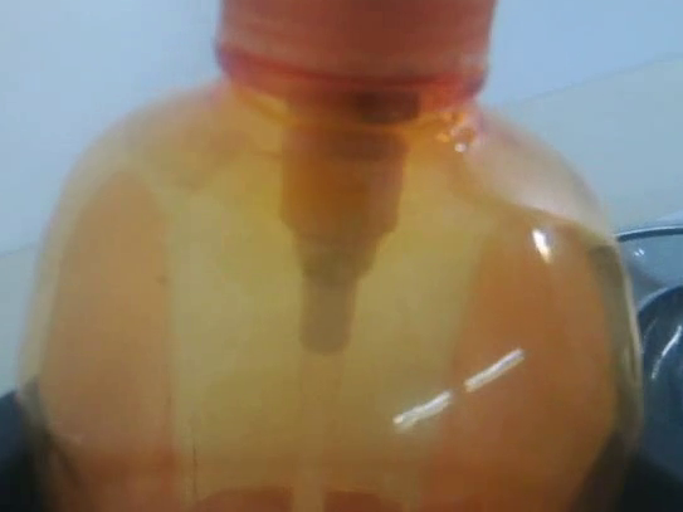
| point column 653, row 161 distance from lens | 50.4cm |
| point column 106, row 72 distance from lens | 45.3cm |
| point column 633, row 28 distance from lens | 66.6cm |
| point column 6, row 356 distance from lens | 38.9cm |
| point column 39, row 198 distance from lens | 47.4cm |
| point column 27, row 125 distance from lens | 44.7cm |
